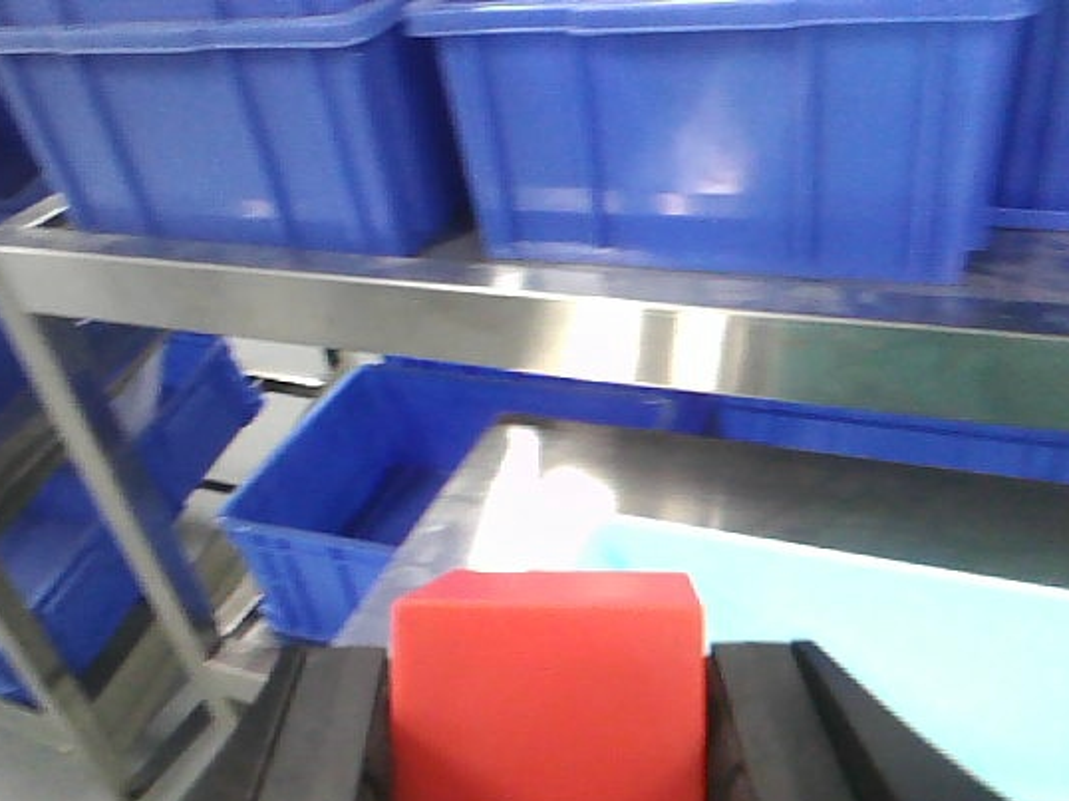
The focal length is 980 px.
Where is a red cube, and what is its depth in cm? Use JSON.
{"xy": [547, 690], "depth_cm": 10.6}
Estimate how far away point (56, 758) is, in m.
1.43
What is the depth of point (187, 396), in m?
1.53
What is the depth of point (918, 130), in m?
0.54
